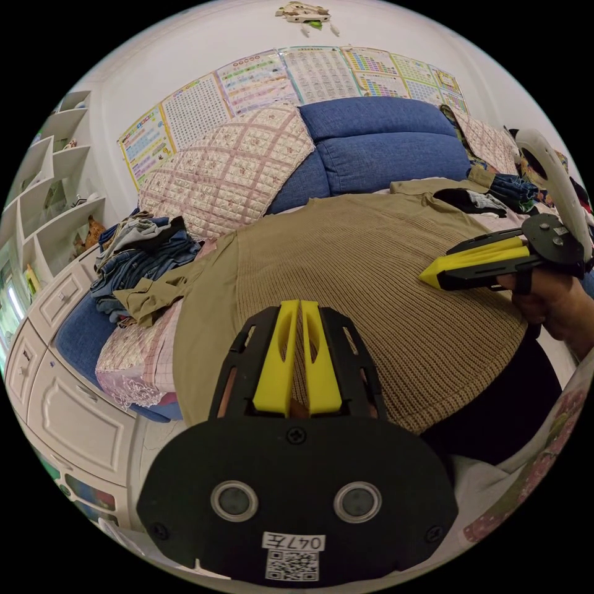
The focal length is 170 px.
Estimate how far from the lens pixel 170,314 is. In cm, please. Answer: 52.2
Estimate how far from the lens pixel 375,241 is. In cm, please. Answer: 45.4
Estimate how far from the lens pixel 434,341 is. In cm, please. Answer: 19.9
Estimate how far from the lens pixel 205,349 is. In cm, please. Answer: 32.6
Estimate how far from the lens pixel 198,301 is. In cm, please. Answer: 47.6
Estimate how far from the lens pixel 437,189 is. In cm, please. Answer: 59.1
